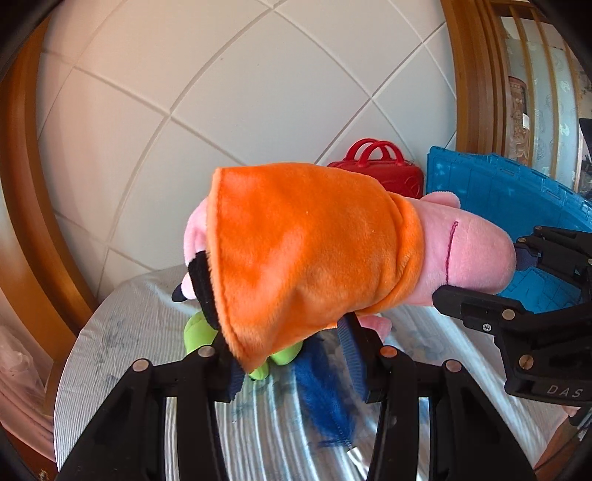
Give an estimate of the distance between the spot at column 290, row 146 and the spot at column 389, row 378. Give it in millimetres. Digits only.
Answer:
621
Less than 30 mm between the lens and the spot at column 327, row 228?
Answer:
No.
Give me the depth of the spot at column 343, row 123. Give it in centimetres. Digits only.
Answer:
59.7
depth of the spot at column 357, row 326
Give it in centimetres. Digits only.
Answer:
9.5
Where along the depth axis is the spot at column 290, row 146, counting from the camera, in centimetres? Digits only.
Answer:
58.7
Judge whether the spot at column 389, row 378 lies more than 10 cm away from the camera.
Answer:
No.
